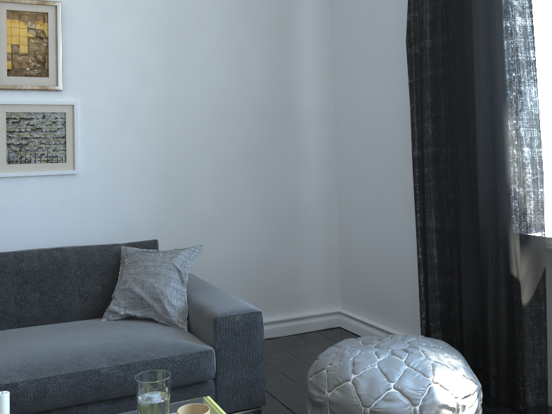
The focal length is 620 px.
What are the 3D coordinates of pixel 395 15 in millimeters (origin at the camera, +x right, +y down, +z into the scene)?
(684, -1092, 3436)

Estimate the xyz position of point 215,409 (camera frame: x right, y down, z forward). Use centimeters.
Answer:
(-109, 360, 1163)

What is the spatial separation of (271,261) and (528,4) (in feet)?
7.21

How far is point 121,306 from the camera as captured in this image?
9.85 feet

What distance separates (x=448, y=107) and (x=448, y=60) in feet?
0.74

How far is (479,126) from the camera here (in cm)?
271

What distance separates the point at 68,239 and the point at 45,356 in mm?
1105

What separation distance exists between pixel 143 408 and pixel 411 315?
2.13 meters

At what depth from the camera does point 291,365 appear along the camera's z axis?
3.48 m

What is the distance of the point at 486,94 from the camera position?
2661 millimetres

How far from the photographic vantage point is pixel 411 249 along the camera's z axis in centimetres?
348

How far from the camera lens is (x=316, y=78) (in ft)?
13.3

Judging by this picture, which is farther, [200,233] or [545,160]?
[200,233]

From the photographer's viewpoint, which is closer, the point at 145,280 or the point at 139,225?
the point at 145,280

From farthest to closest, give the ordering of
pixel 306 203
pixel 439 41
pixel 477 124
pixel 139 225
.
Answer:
pixel 306 203, pixel 139 225, pixel 439 41, pixel 477 124

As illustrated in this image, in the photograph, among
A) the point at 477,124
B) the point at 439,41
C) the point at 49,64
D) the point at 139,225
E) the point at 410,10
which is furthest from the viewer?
the point at 139,225

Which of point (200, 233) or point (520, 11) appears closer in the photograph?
point (520, 11)

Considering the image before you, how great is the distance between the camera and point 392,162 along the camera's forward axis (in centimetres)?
357

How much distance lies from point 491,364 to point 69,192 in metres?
2.30

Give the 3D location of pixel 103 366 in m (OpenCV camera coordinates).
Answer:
(-0.65, 0.60, 2.43)

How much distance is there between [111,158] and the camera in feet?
11.6

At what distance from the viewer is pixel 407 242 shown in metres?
3.51

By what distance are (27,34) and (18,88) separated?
0.99 feet
